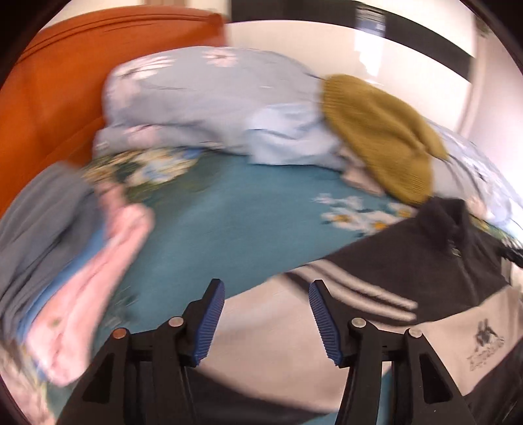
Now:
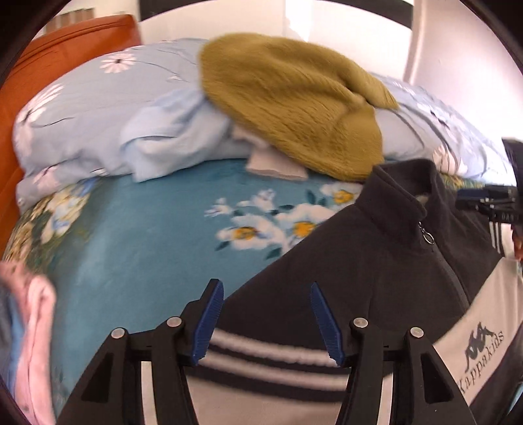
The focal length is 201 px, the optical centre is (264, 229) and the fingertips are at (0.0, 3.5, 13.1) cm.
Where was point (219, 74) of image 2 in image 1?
[336, 105]
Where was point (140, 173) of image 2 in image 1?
[259, 157]
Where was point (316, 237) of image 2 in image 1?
[384, 233]
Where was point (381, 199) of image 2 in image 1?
[431, 217]
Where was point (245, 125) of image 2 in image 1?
[349, 147]
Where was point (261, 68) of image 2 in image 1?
[366, 111]
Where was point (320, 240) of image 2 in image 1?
[386, 236]
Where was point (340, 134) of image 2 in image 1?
[407, 170]
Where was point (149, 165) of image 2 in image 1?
[270, 153]
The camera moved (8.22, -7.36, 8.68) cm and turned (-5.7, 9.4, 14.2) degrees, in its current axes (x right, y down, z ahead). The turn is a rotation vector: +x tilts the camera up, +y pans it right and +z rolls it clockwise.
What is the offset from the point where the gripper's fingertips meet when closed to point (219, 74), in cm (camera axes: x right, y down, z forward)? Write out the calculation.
In image 1: (336, 105)
Lens distortion: too large to triangulate
Depth by eye ≈ 20.9 cm
Right of the camera ≈ -6.1 cm
Down from the camera ≈ -21.2 cm
From the fingertips = (right, down, depth) − fingertips = (-6.1, -21.2, 20.9) − (0.0, 3.5, 13.1) = (-6.1, -24.7, 7.8) cm
Between the fingers? no
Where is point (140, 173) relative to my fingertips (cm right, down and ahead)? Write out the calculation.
In image 1: (259, 157)
Lens distortion: too large to triangulate
Depth by eye ≈ 26.1 cm
Right of the camera ≈ -19.4 cm
Down from the camera ≈ -8.7 cm
From the fingertips = (right, down, depth) − fingertips = (-19.4, -8.7, 26.1) − (0.0, 3.5, 13.1) = (-19.4, -12.2, 13.0) cm
Between the fingers? no
